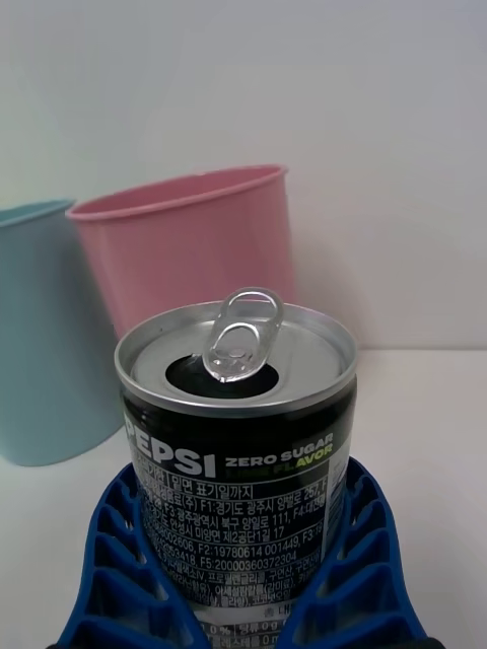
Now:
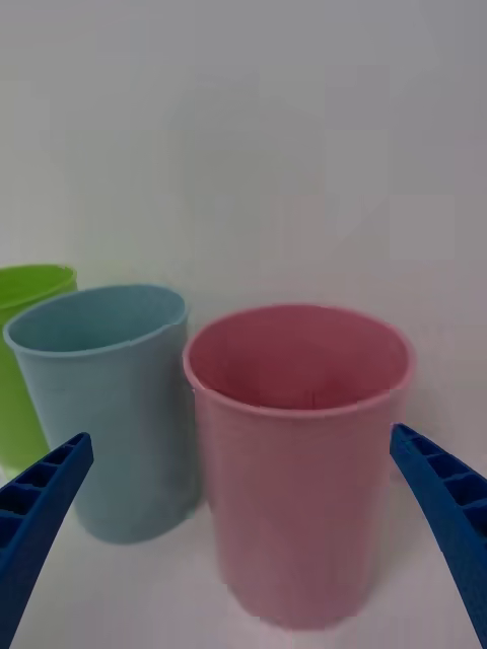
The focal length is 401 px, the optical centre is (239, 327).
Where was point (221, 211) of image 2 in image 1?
[97, 121]
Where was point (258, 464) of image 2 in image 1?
[158, 285]
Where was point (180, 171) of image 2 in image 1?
[46, 89]
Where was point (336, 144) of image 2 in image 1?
[188, 18]
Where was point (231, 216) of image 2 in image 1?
[108, 123]
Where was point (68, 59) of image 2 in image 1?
out of view
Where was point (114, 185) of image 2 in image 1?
out of view
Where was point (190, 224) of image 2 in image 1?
[70, 145]
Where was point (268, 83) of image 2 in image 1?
out of view
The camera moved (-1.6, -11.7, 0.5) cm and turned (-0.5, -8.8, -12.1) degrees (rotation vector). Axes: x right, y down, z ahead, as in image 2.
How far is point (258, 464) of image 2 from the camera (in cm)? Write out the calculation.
Match in image 1: (158, 285)
Lens distortion: small
Corrected for the turn = (158, 285) rotated by (0.5, 8.8, 12.1) degrees = (231, 273)
Shift in y = 273 - 464 = -191 px
Pixels from centre = 273 - 327 = -54 px
Depth = (focal length · move down - pixels from centre · move ahead) / shift = (401 · (-11.7) - (-54) · 0.5) / (-191) = (-4691.7 - (-27)) / (-191) = -4664.7 / (-191) = 24.4 cm
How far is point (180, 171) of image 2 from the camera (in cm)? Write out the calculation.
Match in image 1: (46, 89)
Lens distortion: too large to triangulate
Depth by eye ≈ 43.1 cm
